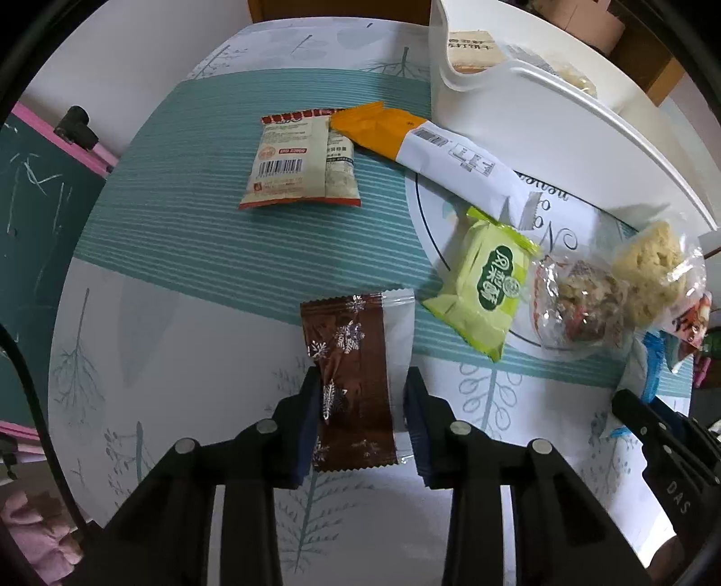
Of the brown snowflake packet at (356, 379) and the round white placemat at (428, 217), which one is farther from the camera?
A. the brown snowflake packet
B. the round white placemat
B. the round white placemat
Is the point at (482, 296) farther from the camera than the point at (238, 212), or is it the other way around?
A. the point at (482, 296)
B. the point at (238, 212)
B. the point at (238, 212)
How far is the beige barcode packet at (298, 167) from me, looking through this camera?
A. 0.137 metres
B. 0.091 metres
A. 0.137 metres
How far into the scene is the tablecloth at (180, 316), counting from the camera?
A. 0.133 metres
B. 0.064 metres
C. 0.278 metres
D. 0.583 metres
A. 0.133 metres
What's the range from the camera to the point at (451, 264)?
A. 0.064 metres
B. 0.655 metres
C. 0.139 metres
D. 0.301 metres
C. 0.139 metres
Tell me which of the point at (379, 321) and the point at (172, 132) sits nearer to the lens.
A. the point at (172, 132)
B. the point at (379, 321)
B. the point at (379, 321)
